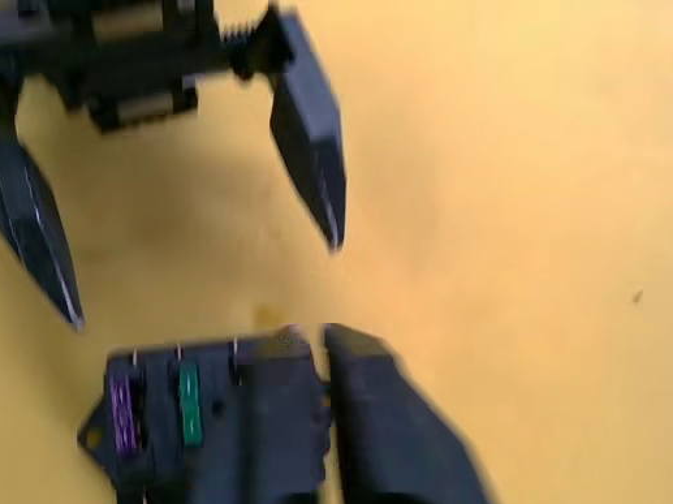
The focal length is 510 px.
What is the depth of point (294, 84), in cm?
15.4
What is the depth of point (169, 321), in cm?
18.3
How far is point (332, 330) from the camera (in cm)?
9.7
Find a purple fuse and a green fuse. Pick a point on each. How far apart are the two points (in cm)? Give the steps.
Purple fuse: at (119, 386), depth ≈ 14.8 cm
Green fuse: at (188, 374), depth ≈ 15.0 cm
Difference across the image ≈ 2.0 cm
Depth difference = 15.0 - 14.8 = 0.2 cm
Straight-line distance = sqrt(difference across the image^2 + depth difference^2) = sqrt(2.0^2 + 0.2^2) = 2.0 cm
